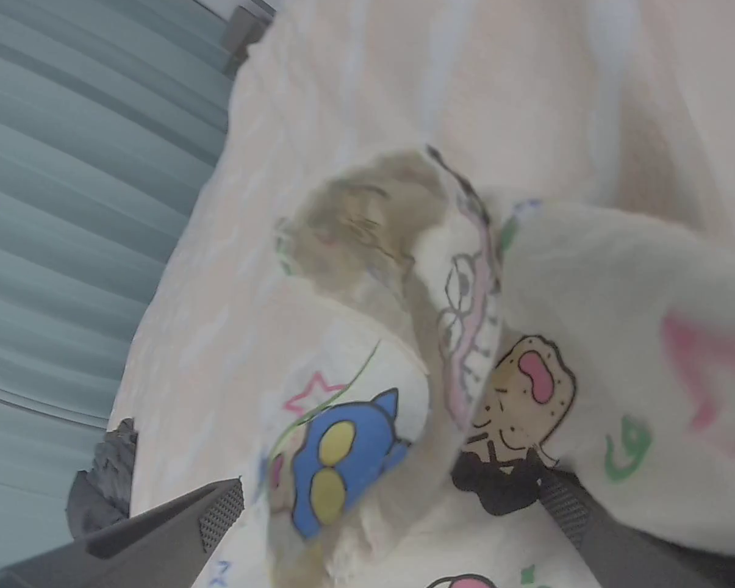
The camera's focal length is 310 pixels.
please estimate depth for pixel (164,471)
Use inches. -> Its depth is about 9.3 inches.
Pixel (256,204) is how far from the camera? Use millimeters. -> About 268 millimeters.
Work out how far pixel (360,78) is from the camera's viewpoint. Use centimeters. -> That's 15.6 centimeters.
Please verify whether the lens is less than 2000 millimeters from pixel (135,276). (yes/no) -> Yes
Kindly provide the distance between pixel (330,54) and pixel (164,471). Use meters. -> About 0.359 meters apart.
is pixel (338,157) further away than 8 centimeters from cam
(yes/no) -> Yes
